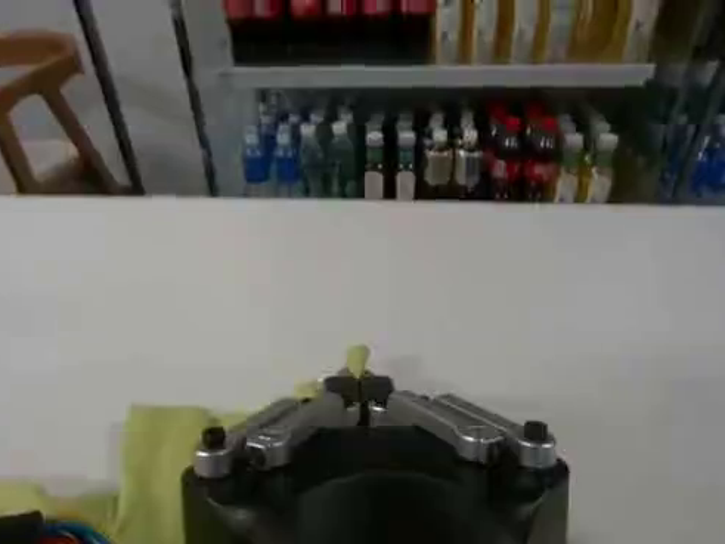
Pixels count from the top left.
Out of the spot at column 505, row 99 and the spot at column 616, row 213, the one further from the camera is the spot at column 505, row 99.
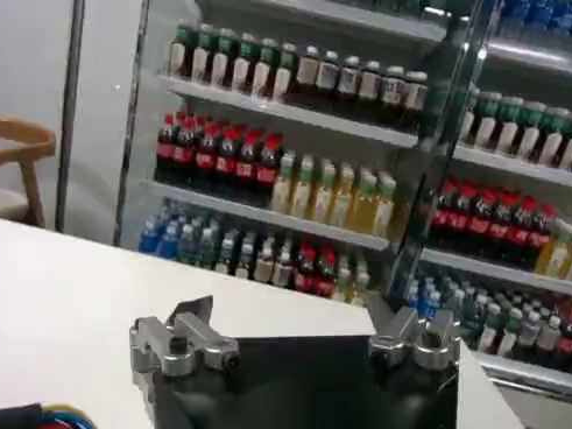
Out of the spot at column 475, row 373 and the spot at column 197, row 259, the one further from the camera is the spot at column 197, row 259.
